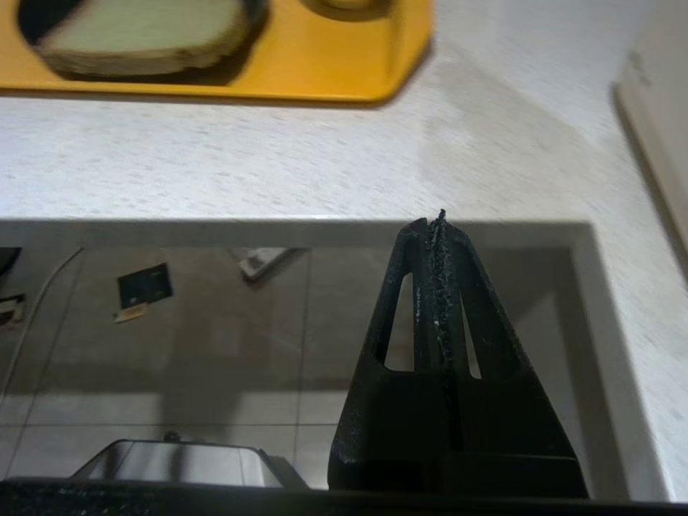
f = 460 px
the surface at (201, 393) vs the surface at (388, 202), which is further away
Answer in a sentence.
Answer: Between the surface at (201, 393) and the surface at (388, 202), the more distant from the lens is the surface at (201, 393).
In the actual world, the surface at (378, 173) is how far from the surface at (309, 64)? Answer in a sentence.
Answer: Taking depth into account, the surface at (378, 173) and the surface at (309, 64) are 4.9 in apart.
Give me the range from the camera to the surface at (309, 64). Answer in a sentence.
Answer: By my estimate, the surface at (309, 64) is 15.2 in from the camera.
